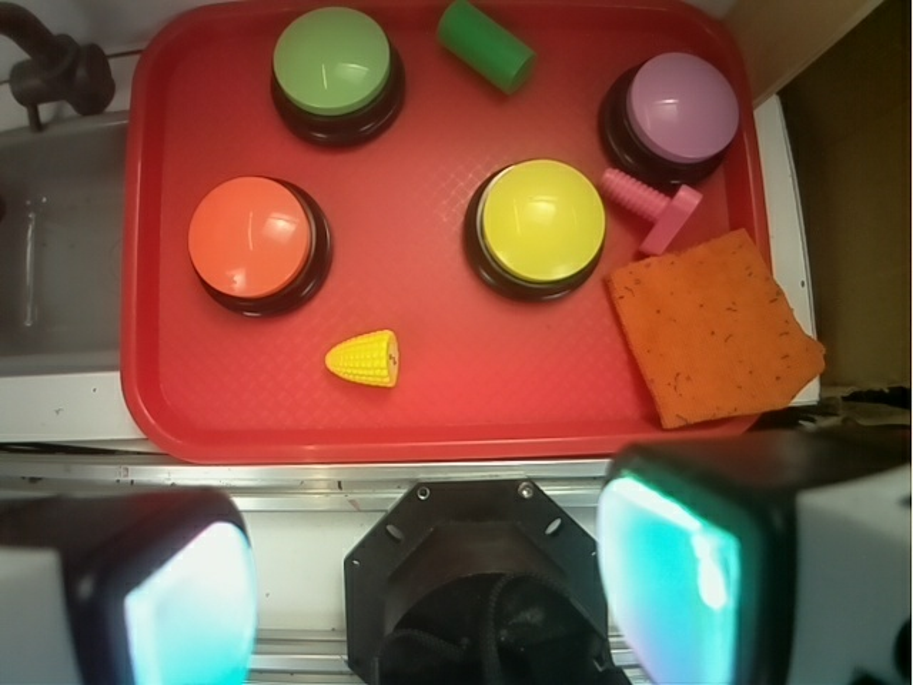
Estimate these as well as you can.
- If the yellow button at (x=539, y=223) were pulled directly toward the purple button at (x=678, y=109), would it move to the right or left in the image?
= right
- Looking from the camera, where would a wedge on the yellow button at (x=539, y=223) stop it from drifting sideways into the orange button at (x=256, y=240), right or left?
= left
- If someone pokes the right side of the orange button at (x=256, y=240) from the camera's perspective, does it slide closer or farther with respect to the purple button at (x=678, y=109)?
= farther
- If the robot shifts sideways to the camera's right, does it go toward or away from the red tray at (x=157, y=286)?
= away from
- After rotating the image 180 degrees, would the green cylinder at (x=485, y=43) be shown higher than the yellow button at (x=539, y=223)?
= no
